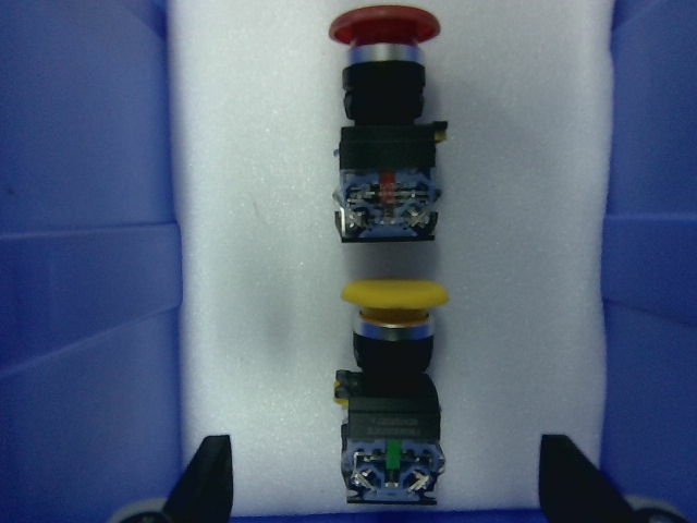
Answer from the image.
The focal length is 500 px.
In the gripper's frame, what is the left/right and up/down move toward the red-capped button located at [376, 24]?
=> Left 0.5 cm, up 13.3 cm.
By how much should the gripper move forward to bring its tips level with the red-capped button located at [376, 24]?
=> Approximately 1.8 cm.
